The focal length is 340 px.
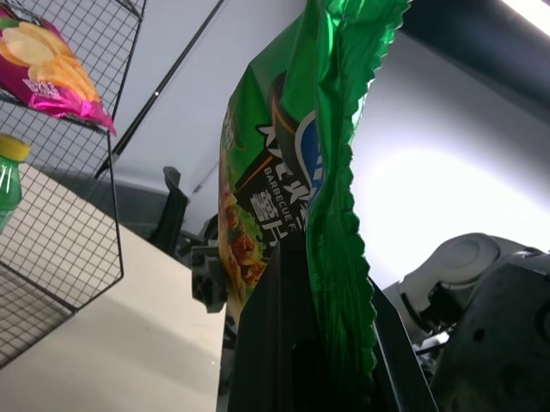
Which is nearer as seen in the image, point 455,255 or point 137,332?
point 455,255

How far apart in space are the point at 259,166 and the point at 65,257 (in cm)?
48.1

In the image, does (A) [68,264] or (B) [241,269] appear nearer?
(B) [241,269]

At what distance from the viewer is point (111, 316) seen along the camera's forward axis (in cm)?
43.8

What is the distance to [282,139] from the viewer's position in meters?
0.11

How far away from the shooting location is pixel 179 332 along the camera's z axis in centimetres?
51.0

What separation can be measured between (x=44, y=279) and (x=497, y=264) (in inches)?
19.47

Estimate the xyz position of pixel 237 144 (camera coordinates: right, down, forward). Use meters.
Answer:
(-0.014, -0.025, 0.134)

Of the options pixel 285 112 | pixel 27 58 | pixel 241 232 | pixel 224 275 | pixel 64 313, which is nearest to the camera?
pixel 285 112

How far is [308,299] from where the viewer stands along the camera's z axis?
0.07 m

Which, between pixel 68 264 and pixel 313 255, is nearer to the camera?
pixel 313 255

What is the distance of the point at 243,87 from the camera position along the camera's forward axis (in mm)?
126

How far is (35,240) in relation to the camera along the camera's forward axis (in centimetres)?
47.5

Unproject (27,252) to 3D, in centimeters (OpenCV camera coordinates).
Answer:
(-32.4, 5.9, 44.0)

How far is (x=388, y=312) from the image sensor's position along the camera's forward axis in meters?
0.07

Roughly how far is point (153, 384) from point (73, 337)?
102 millimetres

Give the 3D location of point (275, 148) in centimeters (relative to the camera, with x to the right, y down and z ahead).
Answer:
(0.1, -2.0, 11.5)

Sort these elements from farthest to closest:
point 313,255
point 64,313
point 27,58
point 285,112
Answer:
1. point 64,313
2. point 27,58
3. point 285,112
4. point 313,255

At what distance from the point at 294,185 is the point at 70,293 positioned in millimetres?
429

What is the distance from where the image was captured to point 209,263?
22.0 centimetres

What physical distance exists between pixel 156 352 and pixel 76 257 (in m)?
0.20

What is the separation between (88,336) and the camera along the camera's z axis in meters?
0.38

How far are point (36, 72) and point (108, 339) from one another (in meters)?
0.29
